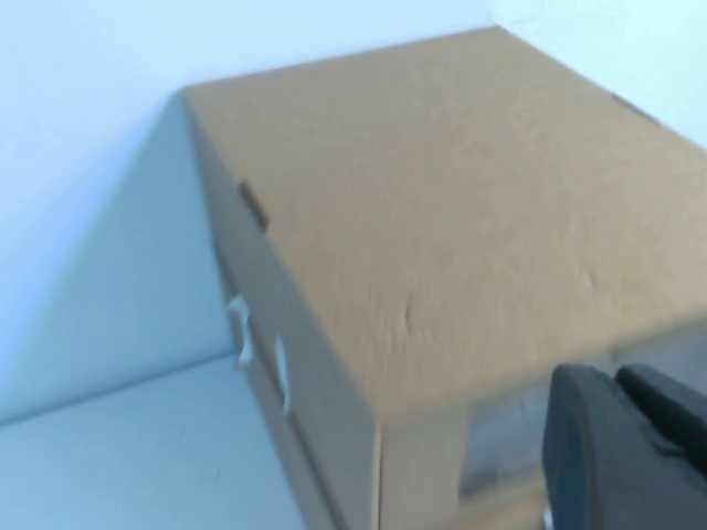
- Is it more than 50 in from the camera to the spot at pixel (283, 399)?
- No.
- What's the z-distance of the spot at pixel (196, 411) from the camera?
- 66 cm.
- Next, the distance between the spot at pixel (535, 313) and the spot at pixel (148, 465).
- 42 cm.
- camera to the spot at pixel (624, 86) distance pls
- 69 cm.
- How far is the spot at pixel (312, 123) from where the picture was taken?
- 50 cm.
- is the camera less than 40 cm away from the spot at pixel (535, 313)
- Yes.
